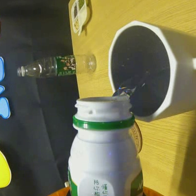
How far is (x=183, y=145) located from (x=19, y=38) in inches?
35.62

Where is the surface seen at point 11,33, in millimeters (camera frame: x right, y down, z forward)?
(-476, -435, 733)

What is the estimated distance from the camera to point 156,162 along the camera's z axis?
0.920 ft

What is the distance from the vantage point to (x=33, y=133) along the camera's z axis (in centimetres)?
70.7

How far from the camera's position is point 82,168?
86mm

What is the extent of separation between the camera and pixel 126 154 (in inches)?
3.49

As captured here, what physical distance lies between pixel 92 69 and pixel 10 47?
0.581 metres

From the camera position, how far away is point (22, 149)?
68.0cm

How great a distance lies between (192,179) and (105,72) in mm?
358

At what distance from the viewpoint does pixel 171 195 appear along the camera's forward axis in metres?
0.244

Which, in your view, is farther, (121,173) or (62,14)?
(62,14)

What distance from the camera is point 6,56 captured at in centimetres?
72.1

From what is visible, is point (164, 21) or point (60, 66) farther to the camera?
point (60, 66)

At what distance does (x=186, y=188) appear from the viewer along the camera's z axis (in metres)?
0.207

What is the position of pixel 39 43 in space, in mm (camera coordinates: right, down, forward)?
(-307, -346, 769)

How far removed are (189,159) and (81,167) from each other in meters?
0.201

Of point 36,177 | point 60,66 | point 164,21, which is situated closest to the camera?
point 164,21
